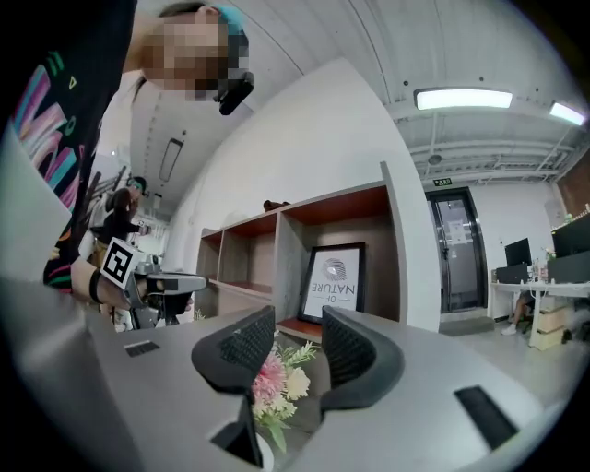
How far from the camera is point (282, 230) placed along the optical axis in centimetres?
34.9

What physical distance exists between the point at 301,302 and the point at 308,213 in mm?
231

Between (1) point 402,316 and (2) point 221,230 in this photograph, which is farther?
(2) point 221,230

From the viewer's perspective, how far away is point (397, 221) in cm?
19.8

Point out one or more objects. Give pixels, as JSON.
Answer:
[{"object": "flowers", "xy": [276, 382]}]

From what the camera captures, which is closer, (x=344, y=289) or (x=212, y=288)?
(x=344, y=289)

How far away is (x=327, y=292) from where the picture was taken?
12.68 inches

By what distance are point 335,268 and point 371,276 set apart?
0.09 meters

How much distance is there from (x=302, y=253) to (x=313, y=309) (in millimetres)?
155

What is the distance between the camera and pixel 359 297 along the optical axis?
0.28 metres

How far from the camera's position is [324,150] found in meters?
0.51

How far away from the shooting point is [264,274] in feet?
1.72

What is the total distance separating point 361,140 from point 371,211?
30.6 cm

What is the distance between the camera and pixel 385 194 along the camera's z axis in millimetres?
251

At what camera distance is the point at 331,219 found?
1.278 feet

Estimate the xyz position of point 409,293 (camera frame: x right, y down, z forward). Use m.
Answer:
(0.250, 0.130, 0.249)

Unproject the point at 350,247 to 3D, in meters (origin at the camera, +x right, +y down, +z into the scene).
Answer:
(0.140, 0.031, 0.354)

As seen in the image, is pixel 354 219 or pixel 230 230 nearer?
pixel 354 219
